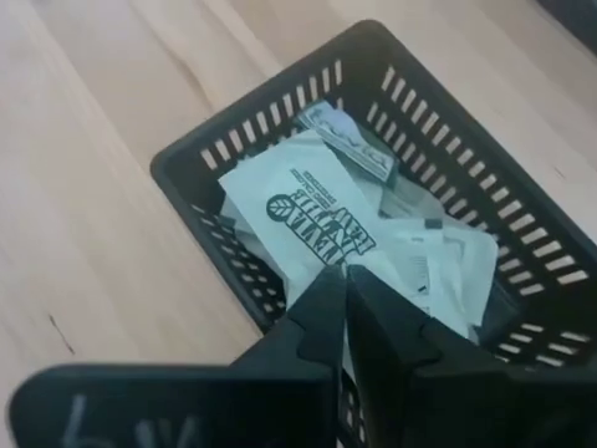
| left or right from the fingertips to the black slatted bin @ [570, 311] | right |
| fingers to the black slatted bin forward along the gripper's axis | 4.2 centimetres |
